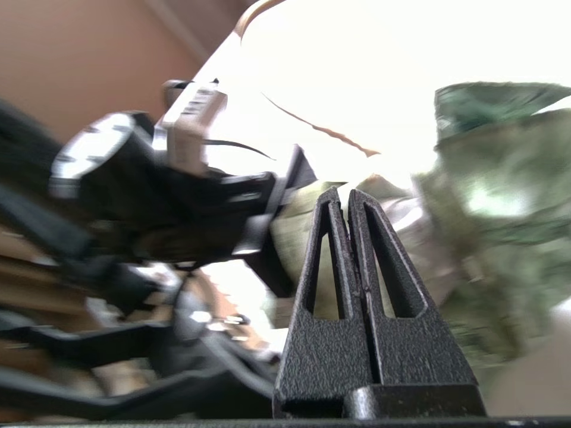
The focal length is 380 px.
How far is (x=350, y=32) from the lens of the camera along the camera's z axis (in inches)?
30.05

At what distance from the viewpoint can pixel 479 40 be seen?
634 mm

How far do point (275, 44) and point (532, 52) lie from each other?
50.3cm

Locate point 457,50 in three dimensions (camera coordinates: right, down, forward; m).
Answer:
(0.302, -0.288, 0.646)

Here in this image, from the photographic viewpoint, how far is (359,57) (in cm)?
73.2

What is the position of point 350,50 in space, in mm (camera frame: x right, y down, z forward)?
(128, -325, 747)

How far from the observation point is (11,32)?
58.07 inches

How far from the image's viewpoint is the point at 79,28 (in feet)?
5.176

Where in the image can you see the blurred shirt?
[536, 197]

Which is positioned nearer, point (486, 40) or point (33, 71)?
point (486, 40)

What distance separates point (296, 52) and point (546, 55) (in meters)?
0.463

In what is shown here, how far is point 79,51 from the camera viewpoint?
1.614m

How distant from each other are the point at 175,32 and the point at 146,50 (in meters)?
0.154

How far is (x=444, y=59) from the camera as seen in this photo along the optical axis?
2.134 ft

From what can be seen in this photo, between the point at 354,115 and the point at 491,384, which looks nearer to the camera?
the point at 491,384

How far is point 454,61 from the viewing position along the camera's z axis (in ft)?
2.104

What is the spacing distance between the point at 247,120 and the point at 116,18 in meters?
1.206

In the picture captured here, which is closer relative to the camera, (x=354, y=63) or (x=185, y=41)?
(x=354, y=63)
